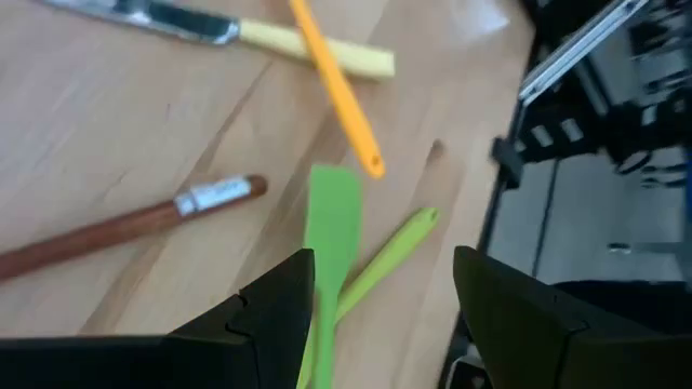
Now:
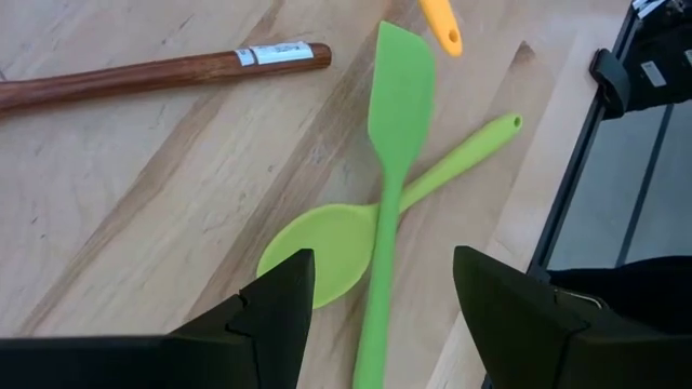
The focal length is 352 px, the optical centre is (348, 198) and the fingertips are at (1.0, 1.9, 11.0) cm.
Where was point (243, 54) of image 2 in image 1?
[183, 202]
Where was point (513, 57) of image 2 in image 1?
[427, 157]
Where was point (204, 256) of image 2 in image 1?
out of view
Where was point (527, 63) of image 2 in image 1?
[440, 158]
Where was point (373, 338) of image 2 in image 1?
out of view
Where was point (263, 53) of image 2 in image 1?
[203, 198]
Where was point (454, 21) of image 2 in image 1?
[376, 147]
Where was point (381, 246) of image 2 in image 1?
[321, 360]
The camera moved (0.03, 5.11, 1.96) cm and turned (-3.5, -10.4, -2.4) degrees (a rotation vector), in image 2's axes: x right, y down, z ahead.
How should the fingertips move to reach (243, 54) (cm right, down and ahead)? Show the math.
Same point in image 1: (183, 202)
Lens distortion: small
Without the rotation = (183, 202) rotated by (3.5, 10.4, 2.4) degrees = (256, 176)
Parallax in y = 176 − 54 = 122 px
Pixels from centre = 176 − 198 = -22 px
Depth = (focal length × move down − pixels from centre × move ahead) / parallax = (352 × 5.11 − (-22) × 1.96) / 122 = (1798.72 − (-43.12)) / 122 = 1841.84 / 122 = 15.1 cm
Right of the camera = (x − centre x) × depth / focal length = (243 − 348) × 15.1 / 352 = -4.5 cm
Down from the camera = (y − centre y) × depth / focal length = (54 − 198) × 15.1 / 352 = -6.2 cm
From the fingertips = (right, down, depth) − fingertips = (-4.5, -6.2, 15.1) − (1.0, 1.9, 11.0) = (-5.5, -8.1, 4.1) cm
Is that point where the fingertips would close? no
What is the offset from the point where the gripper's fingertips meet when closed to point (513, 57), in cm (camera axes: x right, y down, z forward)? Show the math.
Same point in image 1: (427, 157)
Lens distortion: small
Without the rotation = (427, 157) rotated by (3.5, 10.4, 2.4) degrees = (501, 137)
Parallax in y = 137 − 57 = 80 px
Pixels from centre = 137 − 198 = -61 px
Depth = (focal length × move down − pixels from centre × move ahead) / parallax = (352 × 5.11 − (-61) × 1.96) / 80 = (1798.72 − (-119.56)) / 80 = 1918.28 / 80 = 24.0 cm
Right of the camera = (x − centre x) × depth / focal length = (513 − 348) × 24.0 / 352 = 11.2 cm
Down from the camera = (y − centre y) × depth / focal length = (57 − 198) × 24.0 / 352 = -9.6 cm
From the fingertips = (right, down, depth) − fingertips = (11.2, -9.6, 24.0) − (1.0, 1.9, 11.0) = (10.2, -11.5, 13.0) cm
Is that point where the fingertips would close? no
